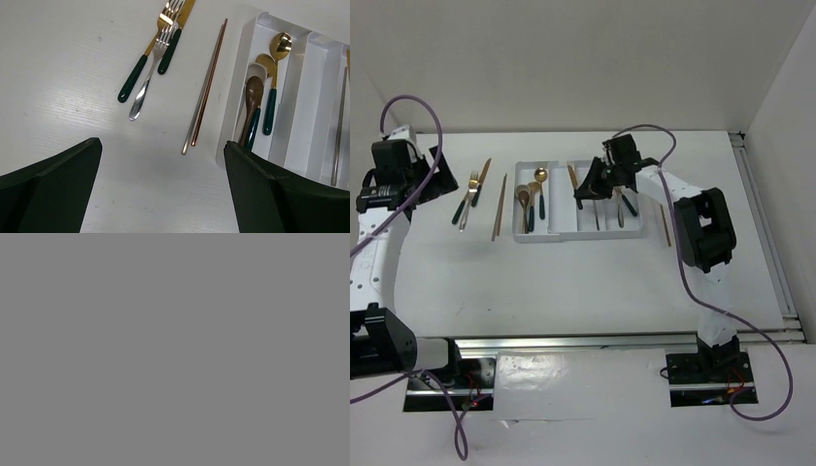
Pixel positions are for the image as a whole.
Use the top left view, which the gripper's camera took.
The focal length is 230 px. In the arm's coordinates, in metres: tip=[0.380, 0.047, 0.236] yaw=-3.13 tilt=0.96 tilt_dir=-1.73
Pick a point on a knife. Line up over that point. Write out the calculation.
Knife: at (179, 31)
Spot straight below the gripper: (135, 136)
Error right in the picture ≈ 0.069 m
Error up in the picture ≈ 0.171 m
Picture right, in the arm's axes = (cos(yaw), sin(yaw)) = (cos(-3.13), sin(-3.13)) = (-1.000, -0.012)
Picture up, in the arm's axes = (-sin(yaw), cos(yaw)) = (0.012, -1.000)
Move = error right * picture right + error up * picture up = 0.069 * (-1.000, -0.012) + 0.171 * (0.012, -1.000) = (-0.067, -0.172) m
Goal = tip + move = (0.380, 0.047) + (-0.067, -0.172) = (0.313, -0.125) m
Length of the move = sqrt((-0.067)^2 + (-0.172)^2) = 0.185 m
Lined up to begin with (within 0.02 m)? 0.185 >= 0.02, so no
